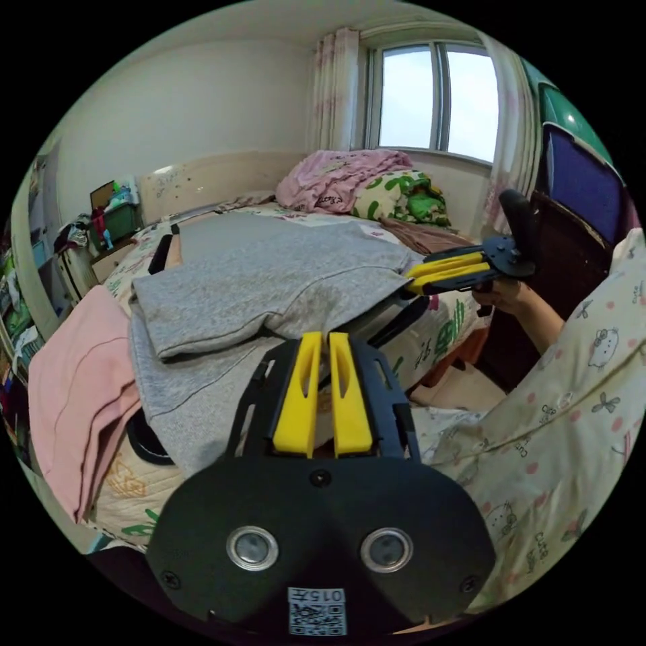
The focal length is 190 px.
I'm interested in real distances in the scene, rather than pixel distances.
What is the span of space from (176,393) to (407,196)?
1.37 meters

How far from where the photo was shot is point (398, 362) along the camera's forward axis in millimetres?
333

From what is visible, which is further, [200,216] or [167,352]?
[200,216]

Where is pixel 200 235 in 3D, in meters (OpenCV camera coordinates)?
(-0.590, -0.441, 0.714)

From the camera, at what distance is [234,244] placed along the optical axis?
541 mm

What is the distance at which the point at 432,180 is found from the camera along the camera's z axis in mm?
1159

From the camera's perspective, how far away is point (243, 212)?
1195 millimetres

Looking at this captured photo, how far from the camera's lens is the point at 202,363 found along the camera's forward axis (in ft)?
0.66

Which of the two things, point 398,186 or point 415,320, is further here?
point 398,186

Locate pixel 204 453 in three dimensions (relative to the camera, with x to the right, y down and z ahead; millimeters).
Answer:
(-106, 109, 125)

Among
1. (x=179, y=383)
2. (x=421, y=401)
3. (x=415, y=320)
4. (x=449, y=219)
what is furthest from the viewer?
(x=449, y=219)

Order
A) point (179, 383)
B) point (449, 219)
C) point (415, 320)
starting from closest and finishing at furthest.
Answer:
point (179, 383) → point (415, 320) → point (449, 219)

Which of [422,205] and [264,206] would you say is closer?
[422,205]

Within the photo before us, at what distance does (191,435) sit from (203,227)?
3.830 ft

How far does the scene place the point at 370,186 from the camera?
97.4 centimetres

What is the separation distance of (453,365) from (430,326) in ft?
2.67

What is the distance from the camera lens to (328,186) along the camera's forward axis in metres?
1.05

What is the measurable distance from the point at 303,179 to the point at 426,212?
94.6 cm

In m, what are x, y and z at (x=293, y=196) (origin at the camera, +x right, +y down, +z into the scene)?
(-0.240, -1.013, 1.230)

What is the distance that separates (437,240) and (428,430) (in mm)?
691

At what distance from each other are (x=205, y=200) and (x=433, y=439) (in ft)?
9.02

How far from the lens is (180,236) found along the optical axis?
31.13 inches

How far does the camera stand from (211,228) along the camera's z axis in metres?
0.82
